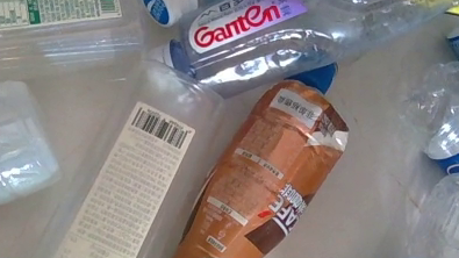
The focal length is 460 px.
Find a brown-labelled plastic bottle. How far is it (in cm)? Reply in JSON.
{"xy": [253, 194], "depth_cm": 23.9}
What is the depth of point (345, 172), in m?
0.32
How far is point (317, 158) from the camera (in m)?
0.25
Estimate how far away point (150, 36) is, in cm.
30.3
